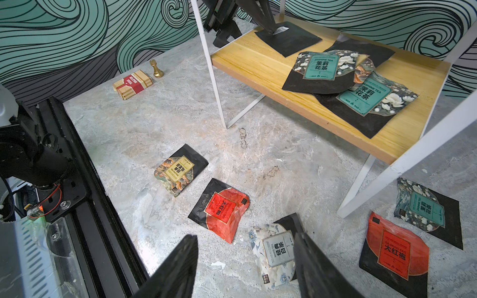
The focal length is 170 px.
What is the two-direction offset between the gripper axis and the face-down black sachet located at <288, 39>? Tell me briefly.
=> Just 7.2 cm to the right and 11.3 cm up.
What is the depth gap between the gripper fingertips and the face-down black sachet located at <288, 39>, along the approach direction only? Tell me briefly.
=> That'd be 25.6 cm.
